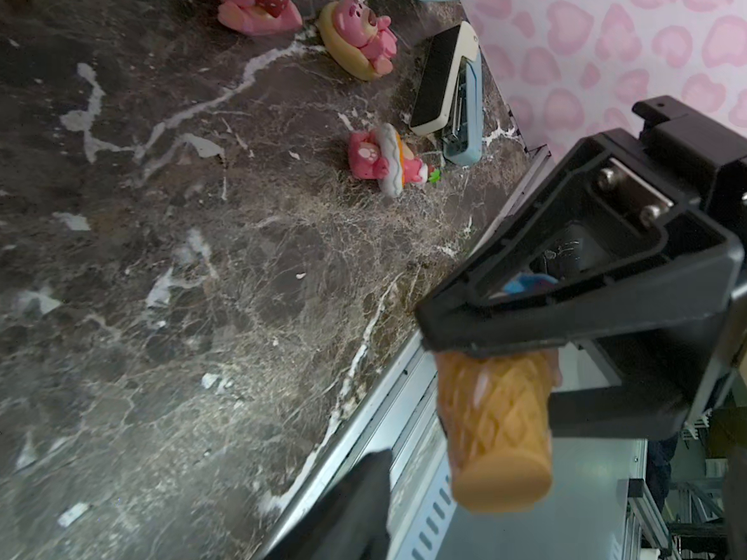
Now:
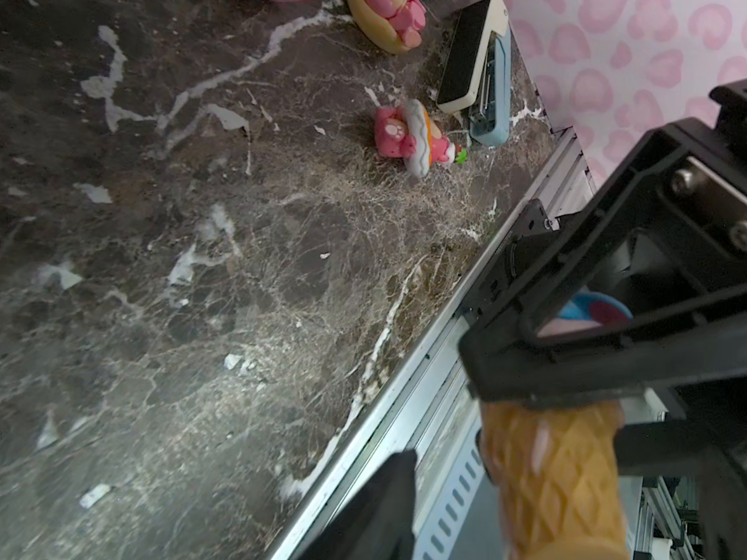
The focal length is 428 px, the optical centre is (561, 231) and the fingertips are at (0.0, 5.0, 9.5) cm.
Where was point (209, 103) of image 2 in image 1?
[185, 132]
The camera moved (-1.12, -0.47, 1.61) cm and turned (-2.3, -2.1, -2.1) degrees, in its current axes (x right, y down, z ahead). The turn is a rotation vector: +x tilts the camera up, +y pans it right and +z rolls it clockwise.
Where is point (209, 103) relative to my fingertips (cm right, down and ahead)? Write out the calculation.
Match in image 1: (185, 132)
Lens distortion: small
With the camera's turn undone = (185, 132) rotated by (2.3, 2.1, 2.1) degrees = (212, 104)
Parallax in x = 212 - 209 = 3 px, too small to triangulate
Depth by eye ≈ 23.3 cm
Right of the camera ≈ -19.2 cm
Down from the camera ≈ -6.6 cm
Offset = (right, down, depth) - fingertips = (-19.2, -6.6, 23.3) - (0.0, 5.0, 9.5) = (-19.2, -11.6, 13.8) cm
Between the fingers? no
